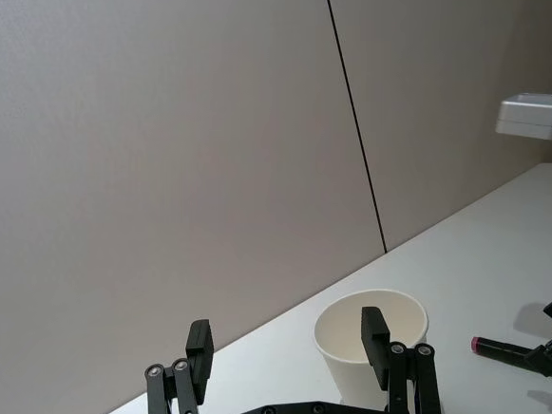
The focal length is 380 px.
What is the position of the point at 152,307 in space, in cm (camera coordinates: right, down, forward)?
(-14.8, 12.0, 44.8)

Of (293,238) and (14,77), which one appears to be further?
(293,238)

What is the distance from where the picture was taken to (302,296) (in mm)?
546

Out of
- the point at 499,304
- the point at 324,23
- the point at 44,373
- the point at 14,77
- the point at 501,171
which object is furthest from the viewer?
the point at 501,171

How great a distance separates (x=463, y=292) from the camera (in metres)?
0.467

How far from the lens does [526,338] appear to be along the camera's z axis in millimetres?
376

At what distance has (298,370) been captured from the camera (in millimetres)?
420

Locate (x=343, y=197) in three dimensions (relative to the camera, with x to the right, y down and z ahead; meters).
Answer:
(0.099, -0.013, 0.555)

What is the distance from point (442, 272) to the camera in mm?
517

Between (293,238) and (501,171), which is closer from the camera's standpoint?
(293,238)

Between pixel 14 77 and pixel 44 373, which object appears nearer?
pixel 14 77

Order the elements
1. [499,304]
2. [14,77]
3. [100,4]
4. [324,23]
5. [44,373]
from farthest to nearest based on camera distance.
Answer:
[324,23]
[499,304]
[44,373]
[100,4]
[14,77]

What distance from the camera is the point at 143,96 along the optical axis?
40.8 cm

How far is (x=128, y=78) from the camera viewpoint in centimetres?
39.8

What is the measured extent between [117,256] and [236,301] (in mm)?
163

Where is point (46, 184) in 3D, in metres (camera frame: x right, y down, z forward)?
(-0.235, -0.023, 0.377)

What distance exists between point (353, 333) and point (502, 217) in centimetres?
42.2

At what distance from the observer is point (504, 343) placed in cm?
35.4

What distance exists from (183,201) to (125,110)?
120 mm

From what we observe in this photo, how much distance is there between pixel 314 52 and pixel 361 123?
0.125m

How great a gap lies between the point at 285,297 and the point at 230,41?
13.60 inches

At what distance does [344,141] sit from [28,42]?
1.280 feet

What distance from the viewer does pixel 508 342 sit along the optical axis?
1.235 ft
